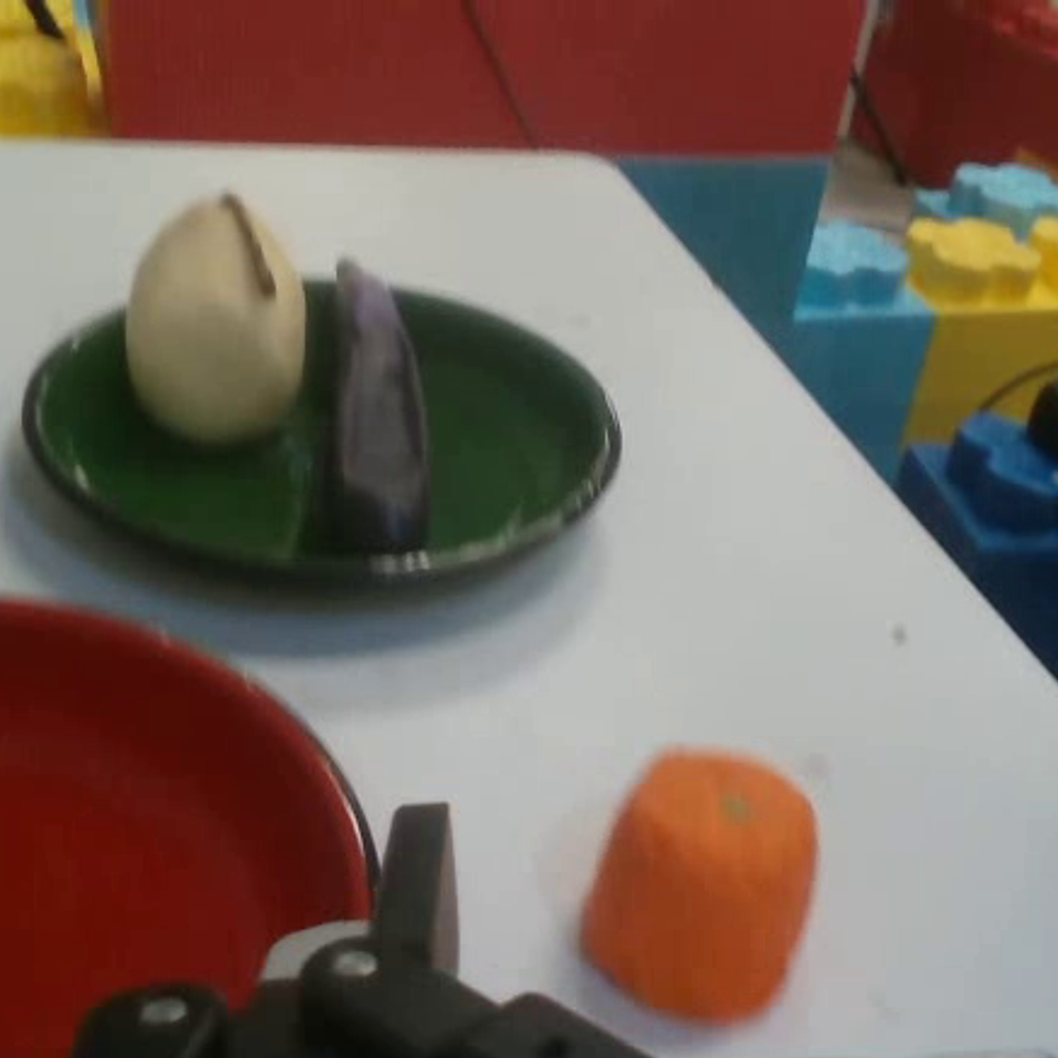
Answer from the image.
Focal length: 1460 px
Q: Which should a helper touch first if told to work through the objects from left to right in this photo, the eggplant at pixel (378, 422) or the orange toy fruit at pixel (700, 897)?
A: The eggplant
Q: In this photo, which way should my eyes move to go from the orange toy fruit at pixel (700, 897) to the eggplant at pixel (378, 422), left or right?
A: Left
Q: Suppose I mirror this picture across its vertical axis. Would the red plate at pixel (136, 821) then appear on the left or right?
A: Right
